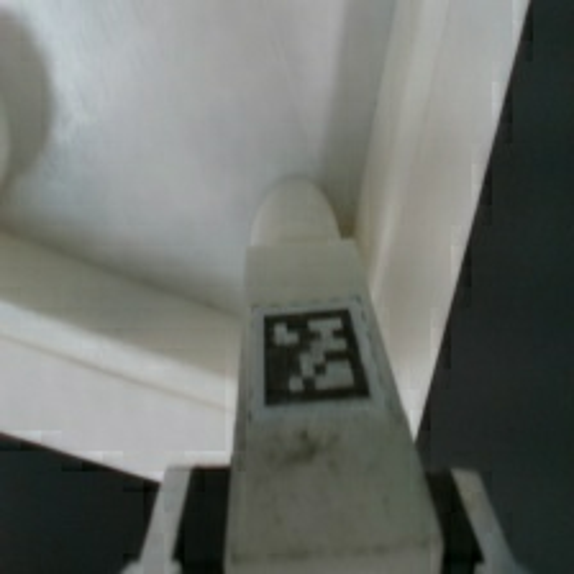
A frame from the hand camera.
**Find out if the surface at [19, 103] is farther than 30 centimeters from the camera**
no

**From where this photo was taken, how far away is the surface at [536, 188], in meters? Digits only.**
0.150

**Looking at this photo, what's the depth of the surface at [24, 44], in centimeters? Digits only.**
12.9

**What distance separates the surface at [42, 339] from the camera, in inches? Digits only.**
5.0

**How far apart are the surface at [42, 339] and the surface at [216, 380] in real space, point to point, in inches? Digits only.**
2.1

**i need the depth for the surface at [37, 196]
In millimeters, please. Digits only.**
140

